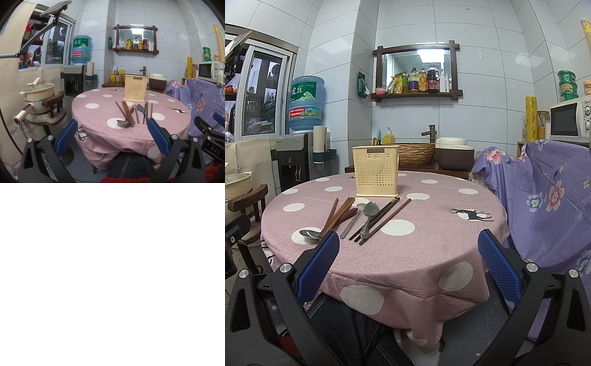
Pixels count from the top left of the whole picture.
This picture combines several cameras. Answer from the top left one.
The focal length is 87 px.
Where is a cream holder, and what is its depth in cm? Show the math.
Location: (135, 88)
Edge pixels: (124, 87), (146, 88)
Size in pixels = √((146 − 124)² + (88 − 87)²) = 22 px
Real size ≈ 13.3 cm
Distance from the camera = focal length × real size / size in pixels = 87 × 13.3 / 22 = 52.6 cm
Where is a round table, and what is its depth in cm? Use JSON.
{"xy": [98, 135], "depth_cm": 24.2}
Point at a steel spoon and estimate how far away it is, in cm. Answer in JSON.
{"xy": [122, 122], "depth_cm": 27.7}
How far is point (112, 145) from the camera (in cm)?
23.1
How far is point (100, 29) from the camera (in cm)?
100.1
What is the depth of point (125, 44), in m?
1.255
